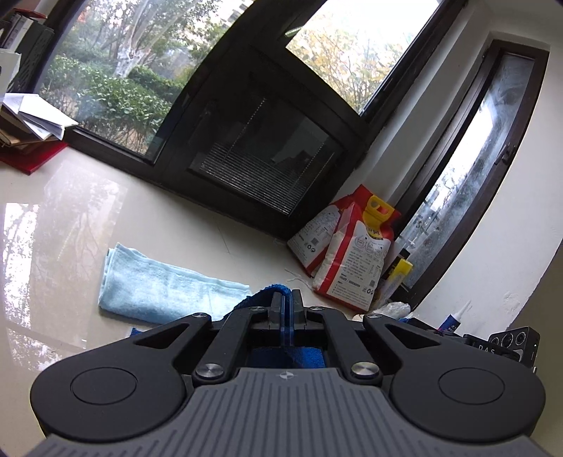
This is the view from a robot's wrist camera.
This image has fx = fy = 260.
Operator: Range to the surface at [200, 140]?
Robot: 82.9 cm
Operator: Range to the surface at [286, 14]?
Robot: 69.2 cm
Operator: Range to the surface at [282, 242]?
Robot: 114.5 cm
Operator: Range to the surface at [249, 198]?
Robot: 103.1 cm
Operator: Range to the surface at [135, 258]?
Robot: 41.2 cm
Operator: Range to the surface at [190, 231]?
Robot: 71.0 cm
